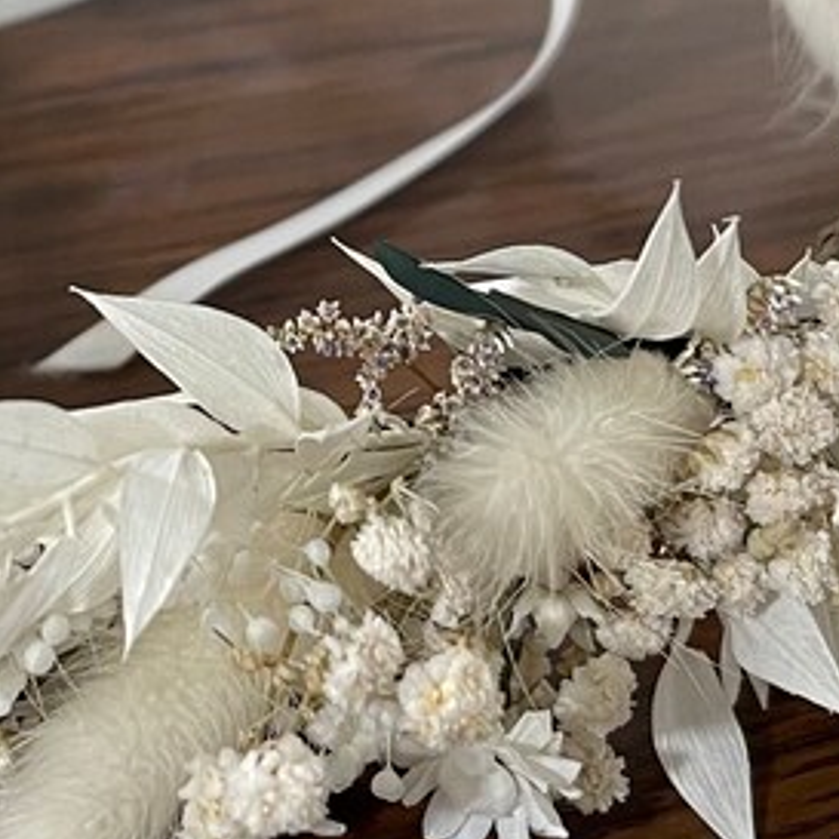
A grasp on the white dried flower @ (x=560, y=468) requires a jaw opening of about 0.7 inches.
